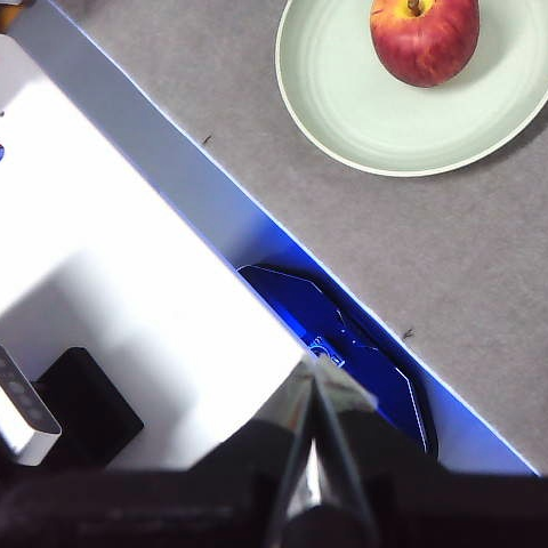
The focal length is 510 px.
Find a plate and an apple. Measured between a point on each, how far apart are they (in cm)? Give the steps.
Plate: pixel (383, 126), depth ≈ 37.9 cm
Apple: pixel (424, 39), depth ≈ 31.3 cm
Difference in the image plane ≈ 3.7 cm
Depth difference = 37.9 - 31.3 = 6.6 cm
Straight-line distance = sqrt(difference in the image plane^2 + depth difference^2) = sqrt(3.7^2 + 6.6^2) = 7.6 cm
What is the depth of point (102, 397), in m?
0.384
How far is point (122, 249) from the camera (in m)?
0.415
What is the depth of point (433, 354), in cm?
35.0
